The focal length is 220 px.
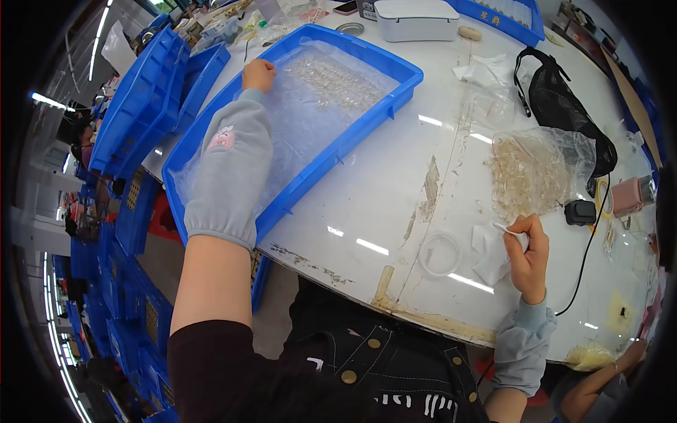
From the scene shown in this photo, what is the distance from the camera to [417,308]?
31.4 cm

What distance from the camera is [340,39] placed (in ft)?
1.19

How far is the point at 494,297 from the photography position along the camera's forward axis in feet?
0.93

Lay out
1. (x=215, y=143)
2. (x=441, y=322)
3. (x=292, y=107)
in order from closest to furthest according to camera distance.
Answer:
1. (x=215, y=143)
2. (x=441, y=322)
3. (x=292, y=107)

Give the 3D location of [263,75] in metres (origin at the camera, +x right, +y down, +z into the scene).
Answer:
(-0.164, -0.290, 0.349)

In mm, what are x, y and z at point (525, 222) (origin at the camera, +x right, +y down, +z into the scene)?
(237, 6, 208)

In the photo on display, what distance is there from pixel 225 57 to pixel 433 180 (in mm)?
779

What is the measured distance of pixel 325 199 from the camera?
0.37 m

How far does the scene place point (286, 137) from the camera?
0.40 m

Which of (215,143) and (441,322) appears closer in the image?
(215,143)

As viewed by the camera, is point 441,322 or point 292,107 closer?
point 441,322

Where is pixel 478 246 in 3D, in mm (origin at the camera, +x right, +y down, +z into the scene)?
(218, 47, 302)

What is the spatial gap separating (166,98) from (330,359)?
2.229 ft

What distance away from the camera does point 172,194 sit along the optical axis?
0.40 m

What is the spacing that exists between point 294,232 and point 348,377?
0.856ft

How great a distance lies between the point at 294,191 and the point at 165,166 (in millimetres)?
417

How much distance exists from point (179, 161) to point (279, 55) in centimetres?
38.0

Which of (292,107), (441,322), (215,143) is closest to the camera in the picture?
(215,143)

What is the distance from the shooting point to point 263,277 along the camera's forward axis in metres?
1.10

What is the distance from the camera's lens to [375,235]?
1.130 feet

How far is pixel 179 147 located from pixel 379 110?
49.4 centimetres

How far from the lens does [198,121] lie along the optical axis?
41.4 centimetres
